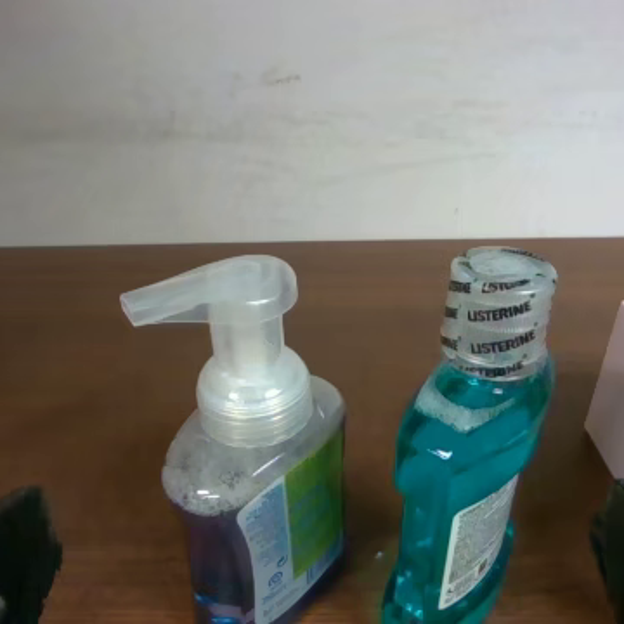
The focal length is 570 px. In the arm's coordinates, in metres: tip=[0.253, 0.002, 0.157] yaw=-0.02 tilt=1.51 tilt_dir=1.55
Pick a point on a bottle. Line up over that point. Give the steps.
Bottle: pixel (253, 460)
Where the gripper would land: below the image
Offset right in the image ~ -0.026 m
Offset up in the image ~ 0.078 m
Image right, in the arm's axes = (cos(yaw), sin(yaw)) = (cos(-0.02), sin(-0.02)) = (1.000, -0.020)
Image up, in the arm's axes = (-sin(yaw), cos(yaw)) = (0.020, 1.000)
Move = offset right * image right + offset up * image up = -0.026 * (1.000, -0.020) + 0.078 * (0.020, 1.000) = (-0.024, 0.079) m
New position = tip + move = (0.253, 0.002) + (-0.024, 0.079) = (0.229, 0.081) m
Length of the move = sqrt((-0.024)**2 + 0.079**2) = 0.083 m
Lined up before the move (within 0.02 m)? 0.083 >= 0.02, so no
